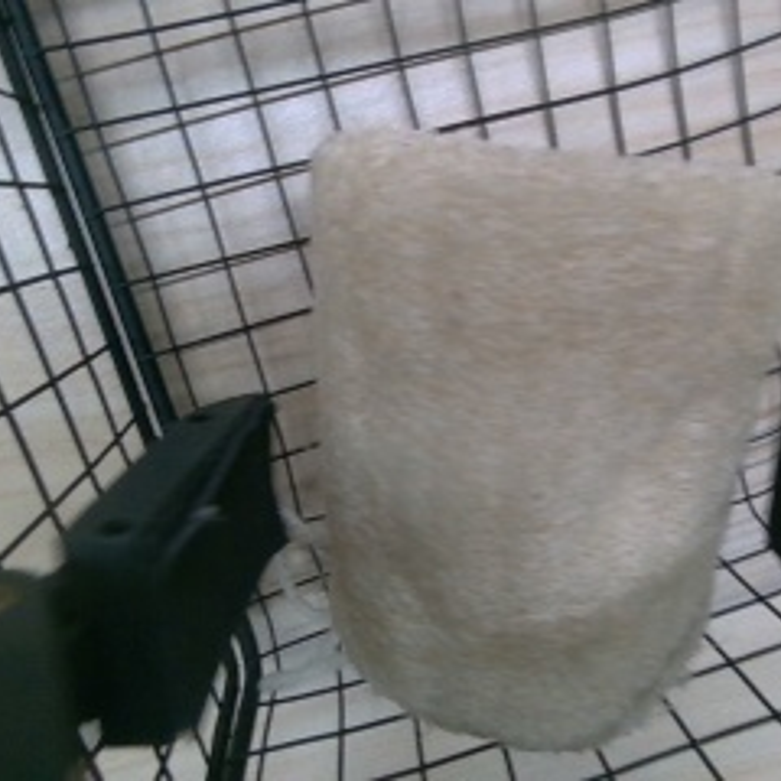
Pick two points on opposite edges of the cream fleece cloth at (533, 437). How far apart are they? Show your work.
True span ≈ 7.2 cm
Opposite edges: (498, 740), (567, 152)
Apparent span = √((567 - 498)² + (740 - 152)²) = 592 px
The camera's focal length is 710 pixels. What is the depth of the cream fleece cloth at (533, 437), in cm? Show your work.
Depth = focal length × true span / apparent span = 710 × 7.2 / 592 = 8.6 cm
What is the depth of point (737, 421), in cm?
7.9
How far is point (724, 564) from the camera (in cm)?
15.9
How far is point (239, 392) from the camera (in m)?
0.13
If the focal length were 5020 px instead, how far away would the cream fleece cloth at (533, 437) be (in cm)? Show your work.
Depth = focal length × true span / apparent span = 5020 × 7.2 / 592 = 61.1 cm
